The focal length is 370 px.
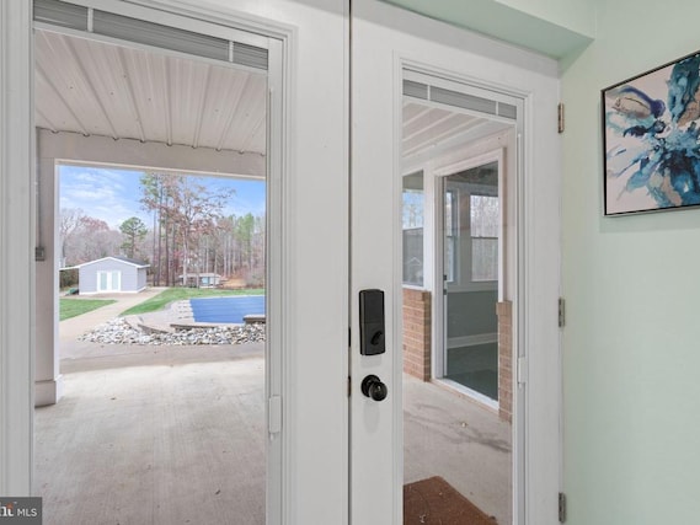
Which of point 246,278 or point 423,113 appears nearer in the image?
point 246,278

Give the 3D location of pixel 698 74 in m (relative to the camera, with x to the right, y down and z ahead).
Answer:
(1.10, -0.59, 1.17)

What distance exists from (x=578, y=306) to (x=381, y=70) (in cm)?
121

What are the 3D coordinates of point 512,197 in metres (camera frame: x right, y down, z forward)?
(0.67, -0.27, 1.52)

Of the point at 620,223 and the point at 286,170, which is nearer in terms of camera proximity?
the point at 286,170

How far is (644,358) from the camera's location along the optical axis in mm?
1335

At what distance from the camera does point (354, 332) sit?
3.93 feet

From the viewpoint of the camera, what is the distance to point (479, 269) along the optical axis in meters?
1.50

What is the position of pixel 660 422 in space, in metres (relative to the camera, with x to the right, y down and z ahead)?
(1.08, 0.55, 1.28)

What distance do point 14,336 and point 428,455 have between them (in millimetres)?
1295

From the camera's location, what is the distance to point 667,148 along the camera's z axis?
4.09ft

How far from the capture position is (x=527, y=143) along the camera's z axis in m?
1.52

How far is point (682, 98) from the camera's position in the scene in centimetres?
121

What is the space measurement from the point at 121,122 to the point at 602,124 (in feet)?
5.43

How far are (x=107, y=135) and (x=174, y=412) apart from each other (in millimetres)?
785

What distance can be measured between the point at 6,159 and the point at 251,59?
674mm

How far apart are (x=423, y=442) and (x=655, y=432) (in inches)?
31.7

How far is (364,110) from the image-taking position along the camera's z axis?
1.21 metres

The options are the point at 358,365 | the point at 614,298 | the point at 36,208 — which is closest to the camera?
the point at 36,208

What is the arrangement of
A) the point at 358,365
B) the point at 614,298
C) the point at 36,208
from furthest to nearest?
the point at 614,298
the point at 358,365
the point at 36,208

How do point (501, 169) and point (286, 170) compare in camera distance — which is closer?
point (286, 170)

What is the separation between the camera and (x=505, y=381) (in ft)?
4.97

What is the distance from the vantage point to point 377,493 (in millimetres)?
1221
